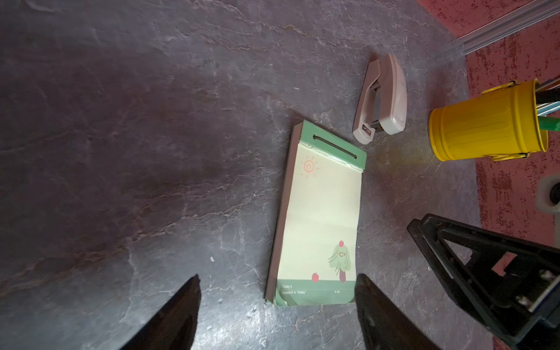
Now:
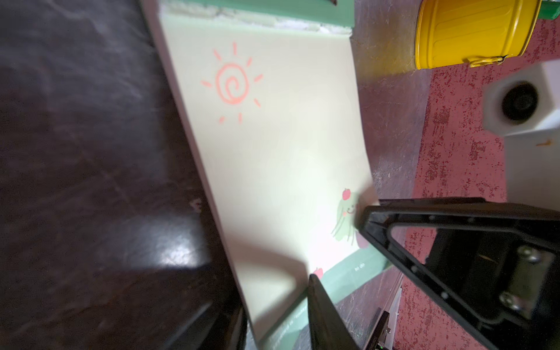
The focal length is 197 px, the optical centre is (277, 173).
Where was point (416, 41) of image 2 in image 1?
[431, 144]
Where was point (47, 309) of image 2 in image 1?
out of view
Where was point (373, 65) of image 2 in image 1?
[379, 200]
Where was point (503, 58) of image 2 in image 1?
[526, 154]
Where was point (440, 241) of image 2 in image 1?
moved
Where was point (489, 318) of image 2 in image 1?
moved
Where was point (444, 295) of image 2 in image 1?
moved
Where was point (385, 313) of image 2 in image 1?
out of view
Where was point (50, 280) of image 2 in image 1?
out of view
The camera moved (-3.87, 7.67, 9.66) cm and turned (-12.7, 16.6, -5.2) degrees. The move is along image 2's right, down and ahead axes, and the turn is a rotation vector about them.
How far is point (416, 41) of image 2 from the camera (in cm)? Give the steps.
In image 1: (431, 144)
Lens distortion: small, but non-square pixels can throw off triangulation
Depth ≈ 29.5 cm
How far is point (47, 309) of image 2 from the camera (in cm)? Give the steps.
In image 1: out of view, so can't triangulate
Depth ≈ 4.8 cm
